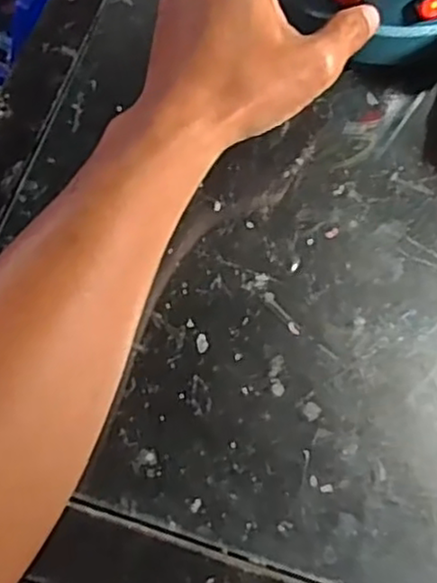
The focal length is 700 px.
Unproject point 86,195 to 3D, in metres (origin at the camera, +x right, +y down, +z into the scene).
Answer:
(-0.055, -0.040, 0.282)

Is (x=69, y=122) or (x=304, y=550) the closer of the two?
(x=304, y=550)

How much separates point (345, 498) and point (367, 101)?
211 mm

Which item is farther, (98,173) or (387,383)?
(387,383)

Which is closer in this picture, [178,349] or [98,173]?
[98,173]

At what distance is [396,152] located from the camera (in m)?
0.379

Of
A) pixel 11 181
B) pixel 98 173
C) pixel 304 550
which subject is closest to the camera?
pixel 98 173

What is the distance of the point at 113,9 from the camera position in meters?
0.392

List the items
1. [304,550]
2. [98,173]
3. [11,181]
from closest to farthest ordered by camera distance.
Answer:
1. [98,173]
2. [304,550]
3. [11,181]

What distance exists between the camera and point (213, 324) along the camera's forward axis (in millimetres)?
340

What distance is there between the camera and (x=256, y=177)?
1.205 ft

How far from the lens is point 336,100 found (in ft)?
1.268

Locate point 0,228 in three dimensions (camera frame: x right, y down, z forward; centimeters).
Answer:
(-10.8, -3.2, 33.9)

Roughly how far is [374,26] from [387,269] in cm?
12.5

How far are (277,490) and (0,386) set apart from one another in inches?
5.24

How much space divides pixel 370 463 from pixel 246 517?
0.060 metres

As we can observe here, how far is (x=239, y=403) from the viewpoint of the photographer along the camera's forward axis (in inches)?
12.96

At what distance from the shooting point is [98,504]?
1.022 ft

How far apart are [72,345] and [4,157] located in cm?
13.4

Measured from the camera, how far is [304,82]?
1.025 ft

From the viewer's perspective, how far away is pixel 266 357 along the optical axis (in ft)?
1.106

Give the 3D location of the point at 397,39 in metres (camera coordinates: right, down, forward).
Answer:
(0.097, -0.137, 0.367)

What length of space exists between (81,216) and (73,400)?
0.071 meters
